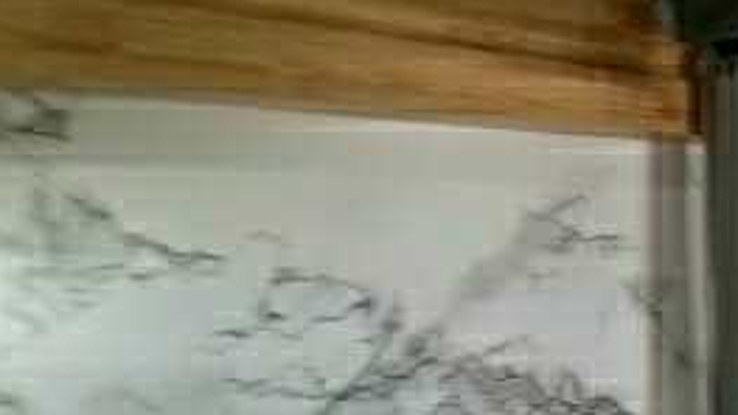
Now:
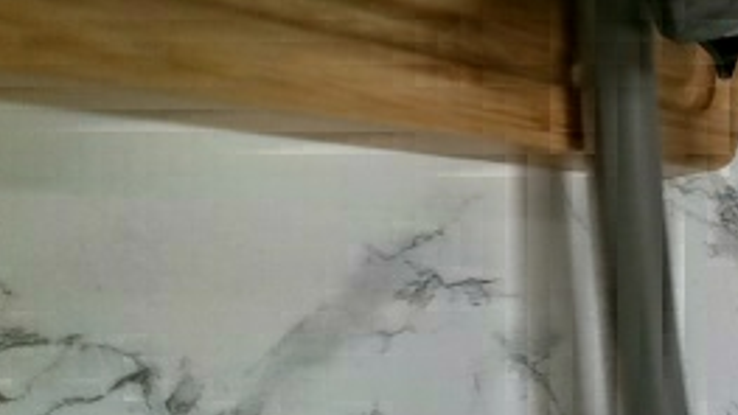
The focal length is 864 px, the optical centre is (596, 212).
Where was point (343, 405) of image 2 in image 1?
[503, 330]
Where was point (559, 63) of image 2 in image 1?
[685, 60]
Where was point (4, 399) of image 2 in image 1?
[280, 317]
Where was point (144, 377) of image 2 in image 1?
[368, 304]
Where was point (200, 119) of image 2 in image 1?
[409, 116]
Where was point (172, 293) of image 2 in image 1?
[387, 244]
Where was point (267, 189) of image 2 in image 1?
[454, 166]
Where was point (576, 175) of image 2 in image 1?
[697, 148]
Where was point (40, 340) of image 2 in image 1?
[302, 277]
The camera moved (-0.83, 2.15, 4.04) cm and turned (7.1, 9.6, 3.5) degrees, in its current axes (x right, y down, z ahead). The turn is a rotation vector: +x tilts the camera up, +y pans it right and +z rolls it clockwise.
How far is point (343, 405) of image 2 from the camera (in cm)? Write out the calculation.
Match in image 1: (503, 330)
Lens distortion: small
Corrected for the turn = (503, 330) rotated by (-7.1, -9.6, -3.5) degrees = (359, 458)
Disparity in y = 458 − 405 = 53 px
Pixels from centre = 458 − 212 = 246 px
Depth = (focal length × move down − pixels from centre × move ahead) ÷ disparity = (864 × 2.15 − 246 × 4.04) ÷ 53 = (1857.6 − 993.84) ÷ 53 = 863.76 ÷ 53 = 16.3 cm
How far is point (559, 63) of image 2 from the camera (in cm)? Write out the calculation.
Match in image 1: (685, 60)
Lens distortion: small
Corrected for the turn = (685, 60) rotated by (-7.1, -9.6, -3.5) degrees = (533, 168)
Disparity in y = 168 − 63 = 105 px
Pixels from centre = 168 − 212 = -44 px
Depth = (focal length × move down − pixels from centre × move ahead) ÷ disparity = (864 × 2.15 − (-44) × 4.04) ÷ 105 = (1857.6 − (-177.76)) ÷ 105 = 2035.36 ÷ 105 = 19.4 cm
